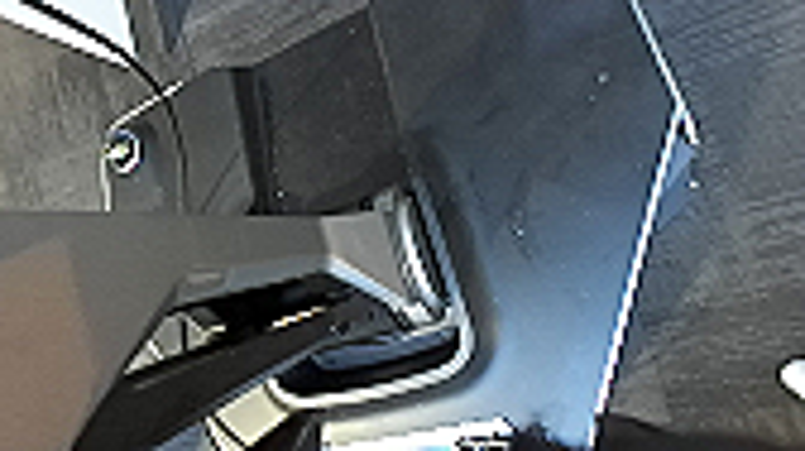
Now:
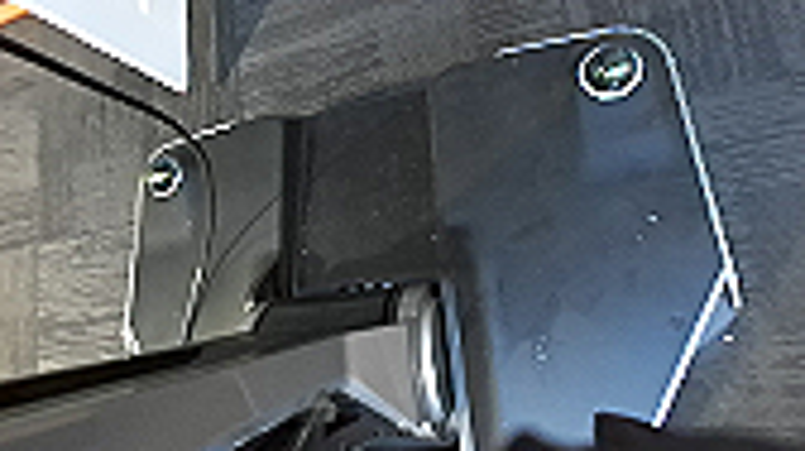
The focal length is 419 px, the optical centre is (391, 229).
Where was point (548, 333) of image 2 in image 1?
[523, 208]
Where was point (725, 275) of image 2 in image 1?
[679, 112]
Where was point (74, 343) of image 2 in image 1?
hidden
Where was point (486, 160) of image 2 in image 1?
[436, 60]
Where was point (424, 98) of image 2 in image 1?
[366, 16]
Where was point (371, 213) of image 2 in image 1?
[336, 140]
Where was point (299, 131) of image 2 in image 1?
[250, 79]
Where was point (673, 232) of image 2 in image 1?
[623, 85]
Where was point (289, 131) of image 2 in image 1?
[240, 79]
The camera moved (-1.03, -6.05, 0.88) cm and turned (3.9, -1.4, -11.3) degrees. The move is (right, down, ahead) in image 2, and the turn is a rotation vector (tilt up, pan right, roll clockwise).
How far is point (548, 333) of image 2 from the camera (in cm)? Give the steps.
Match in image 1: (523, 208)
Lens distortion: small
Without the rotation = (523, 208) rotated by (-3.9, 1.4, 11.3) degrees = (533, 264)
Parallax in y = 264 - 333 = -69 px
Pixels from centre = 264 - 229 = 35 px
Depth = (focal length · move down - pixels from centre · move ahead) / parallax = (419 · (-6.05) - 35 · 0.88) / (-69) = (-2534.95 - 30.8) / (-69) = -2565.75 / (-69) = 37.2 cm
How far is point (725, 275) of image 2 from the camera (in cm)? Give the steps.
Match in image 1: (679, 112)
Lens distortion: small
Without the rotation = (679, 112) rotated by (-3.9, 1.4, 11.3) degrees = (705, 200)
Parallax in y = 200 - 275 = -75 px
Pixels from centre = 200 - 229 = -29 px
Depth = (focal length · move down - pixels from centre · move ahead) / parallax = (419 · (-6.05) - (-29) · 0.88) / (-75) = (-2534.95 - (-25.52)) / (-75) = -2509.43 / (-75) = 33.5 cm
